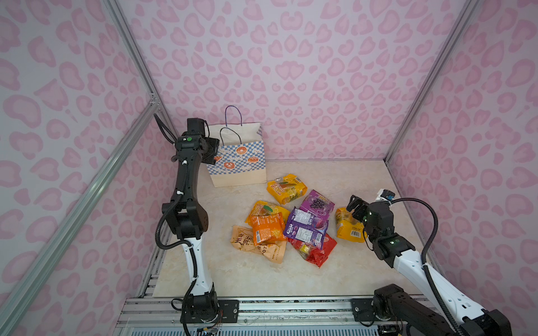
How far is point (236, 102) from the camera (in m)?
0.982
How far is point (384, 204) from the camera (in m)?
0.633
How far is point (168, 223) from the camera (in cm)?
57.6
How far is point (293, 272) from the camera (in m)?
0.839
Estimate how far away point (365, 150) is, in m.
1.224
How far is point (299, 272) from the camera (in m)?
0.839
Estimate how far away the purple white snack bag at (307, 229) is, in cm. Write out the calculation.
Opposite edges: (301, 243), (313, 215)
Real span ≈ 12.9 cm
Span in pixels = √((313 - 301)² + (243 - 215)²) = 30 px
Focal length ≈ 210 px
Depth = focal length × real span / span in pixels = 210 × 12.9 / 30 = 90.3 cm
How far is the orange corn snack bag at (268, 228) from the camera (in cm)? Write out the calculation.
Opposite edges: (267, 214), (270, 242)
Real span ≈ 11.5 cm
Span in pixels = √((270 - 267)² + (242 - 214)²) = 28 px
Depth = focal length × real span / span in pixels = 210 × 11.5 / 28 = 86.2 cm
